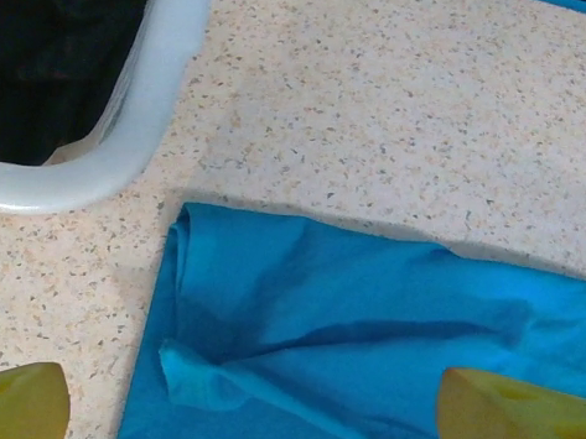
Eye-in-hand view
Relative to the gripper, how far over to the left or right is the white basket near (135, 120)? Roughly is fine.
Left: 34 millimeters
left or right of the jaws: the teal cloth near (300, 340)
Right
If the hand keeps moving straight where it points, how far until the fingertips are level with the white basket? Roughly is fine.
Approx. 70 millimeters
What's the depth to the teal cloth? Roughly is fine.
Approx. 235 millimeters
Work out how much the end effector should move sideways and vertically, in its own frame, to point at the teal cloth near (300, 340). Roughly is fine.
Right: 24 millimeters and down: 88 millimeters
